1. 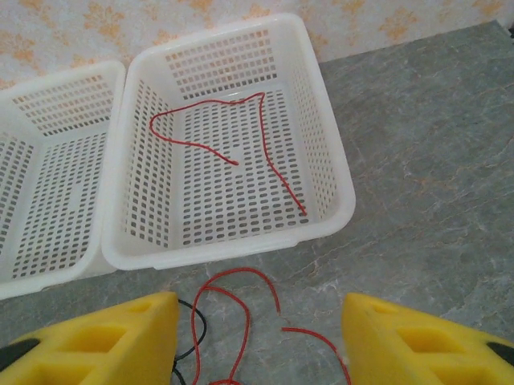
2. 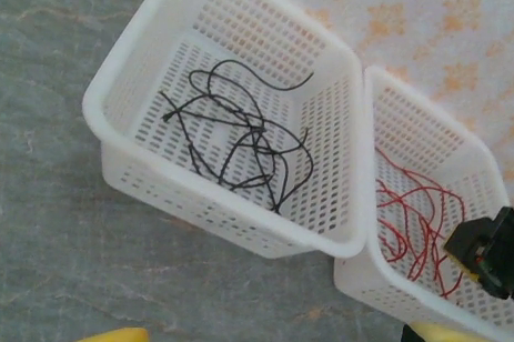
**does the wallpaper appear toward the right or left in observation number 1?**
left

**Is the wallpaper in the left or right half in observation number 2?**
right

